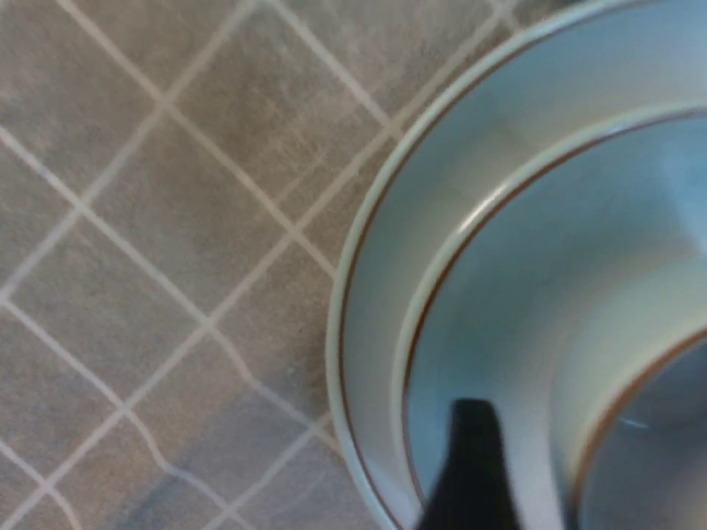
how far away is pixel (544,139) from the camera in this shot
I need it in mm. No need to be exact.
177

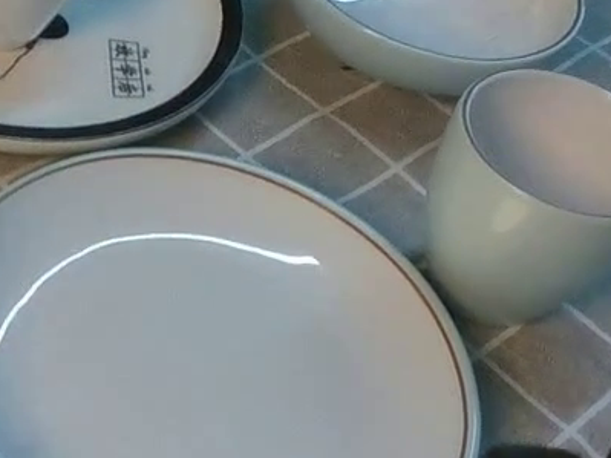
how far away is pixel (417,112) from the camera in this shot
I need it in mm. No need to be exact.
601

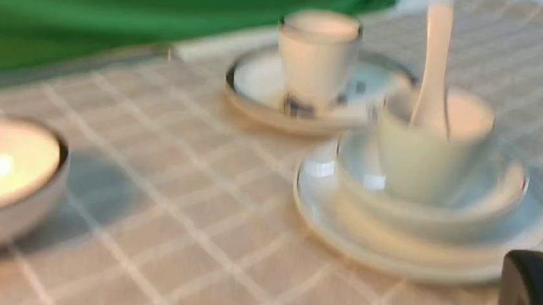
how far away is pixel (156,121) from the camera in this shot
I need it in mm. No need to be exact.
515

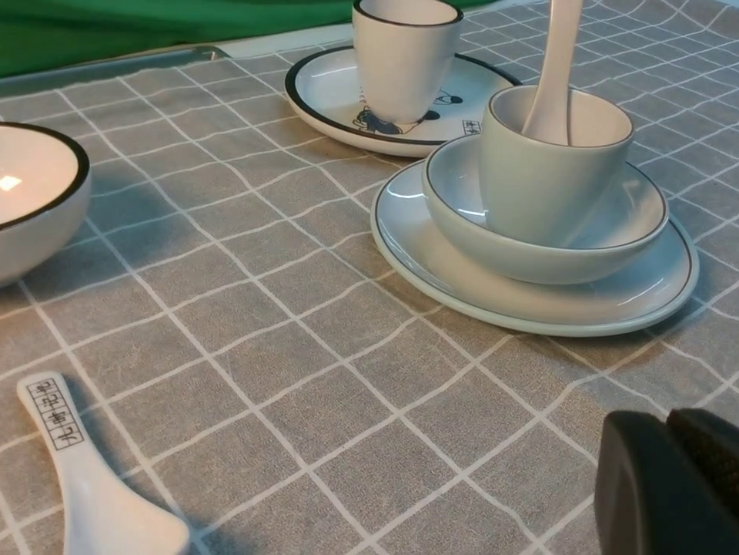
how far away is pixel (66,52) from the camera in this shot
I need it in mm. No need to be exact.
564

